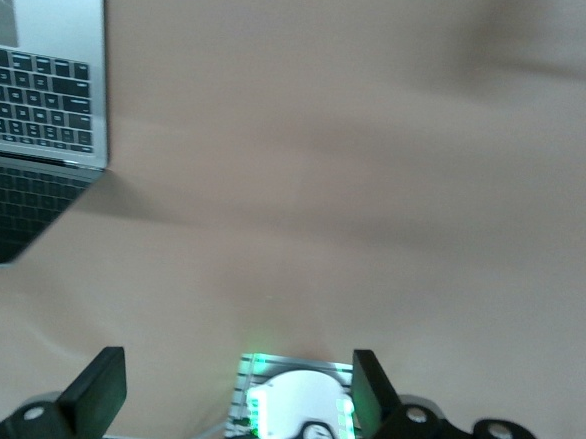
The left-right offset of the laptop at pixel column 41, row 105 with respect to the end effector is nine inches left.
In the pointing direction, the distance still to close between the jaws and the laptop at pixel column 41, row 105 is eleven inches.
